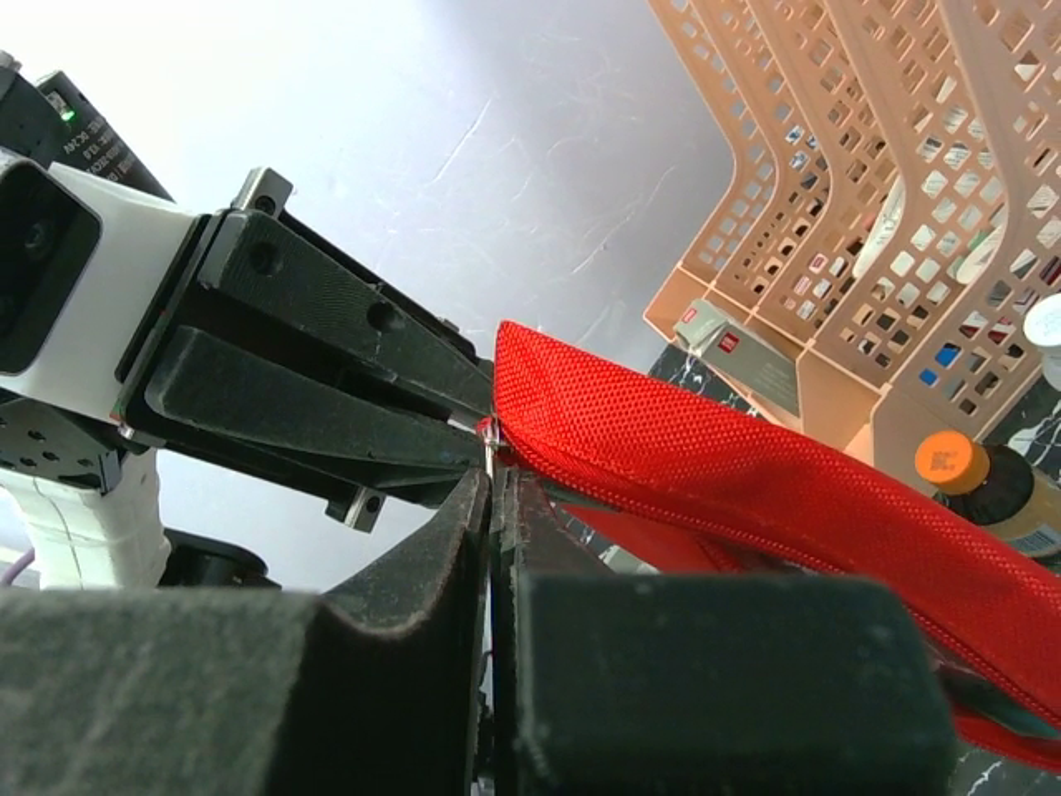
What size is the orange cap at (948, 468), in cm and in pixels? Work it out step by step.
Real size ~ 2.7 cm
Edges: (935, 485), (970, 440)
Size in the image = sqrt((970 - 935)**2 + (485 - 440)**2) = 57 px
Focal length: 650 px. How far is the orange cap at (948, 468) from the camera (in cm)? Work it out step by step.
Distance = focal length * real size / size in the image = 650 * 2.7 / 57 = 30.8 cm
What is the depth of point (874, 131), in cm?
47.8
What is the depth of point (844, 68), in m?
0.46
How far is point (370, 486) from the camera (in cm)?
20.7
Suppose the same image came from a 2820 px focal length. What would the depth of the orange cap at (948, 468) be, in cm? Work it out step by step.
Distance = focal length * real size / size in the image = 2820 * 2.7 / 57 = 133.6 cm
